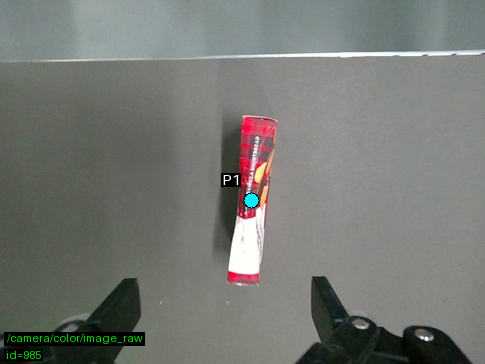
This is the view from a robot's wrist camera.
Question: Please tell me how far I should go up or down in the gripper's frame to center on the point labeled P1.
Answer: 3 millimetres up

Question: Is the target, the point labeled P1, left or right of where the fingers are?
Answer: right

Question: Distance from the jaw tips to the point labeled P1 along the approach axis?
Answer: ~193 millimetres

